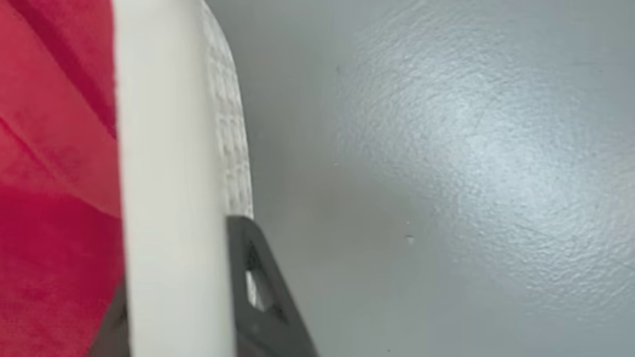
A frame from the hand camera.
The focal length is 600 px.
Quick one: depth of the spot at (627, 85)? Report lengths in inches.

8.3 inches, roughly.

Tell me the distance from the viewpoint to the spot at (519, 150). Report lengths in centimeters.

I'd estimate 21.5 centimeters.

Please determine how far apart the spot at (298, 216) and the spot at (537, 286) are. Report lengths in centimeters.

It comes to 8.3 centimeters.

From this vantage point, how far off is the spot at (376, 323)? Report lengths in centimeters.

The spot at (376, 323) sits about 22.5 centimeters away.

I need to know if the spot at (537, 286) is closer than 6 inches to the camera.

nope

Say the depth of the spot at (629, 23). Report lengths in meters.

Looks like 0.209 meters.

